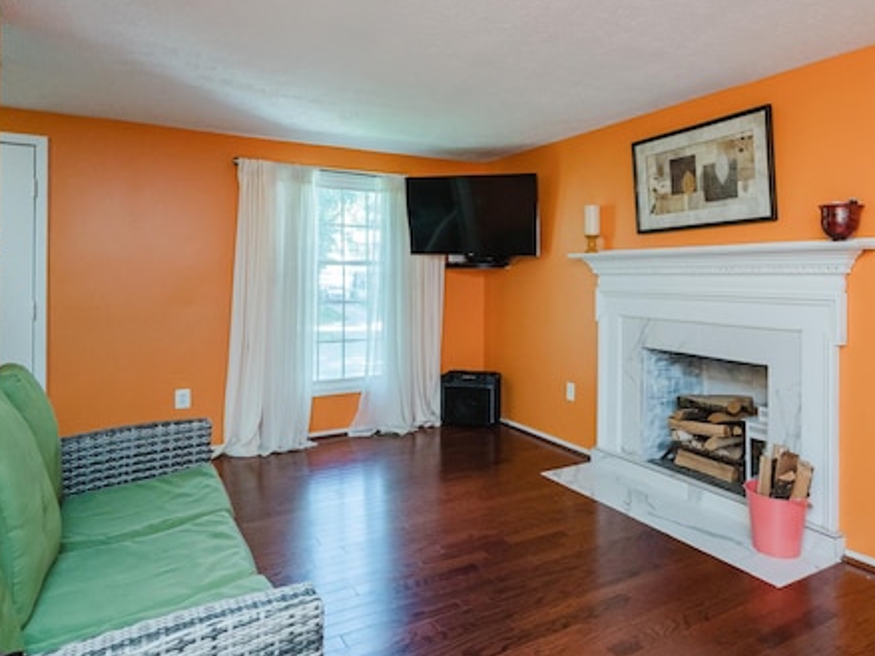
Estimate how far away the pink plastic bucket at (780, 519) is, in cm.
262.9
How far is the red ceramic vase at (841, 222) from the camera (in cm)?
257.9
